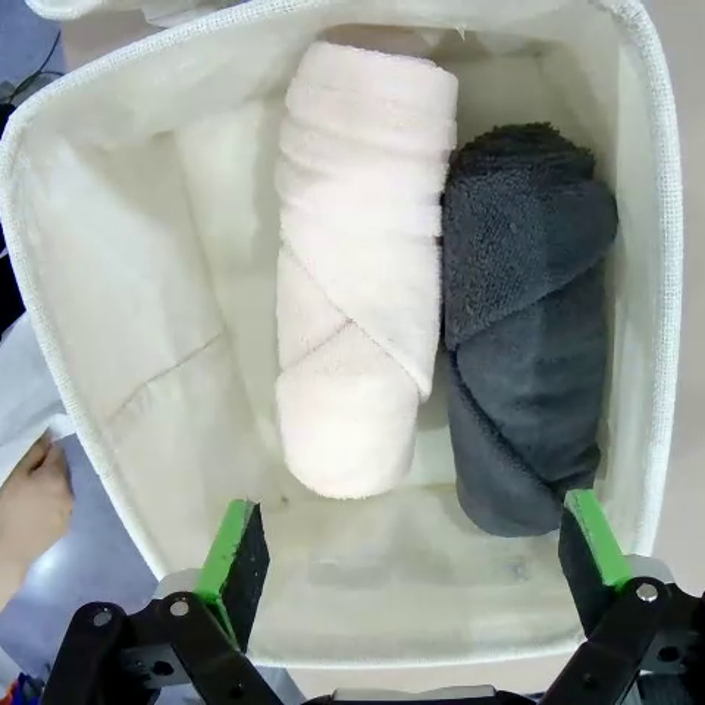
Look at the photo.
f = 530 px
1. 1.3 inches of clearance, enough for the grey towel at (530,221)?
no
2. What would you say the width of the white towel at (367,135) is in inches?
2.9
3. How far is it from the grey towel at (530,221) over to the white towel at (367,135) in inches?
2.9
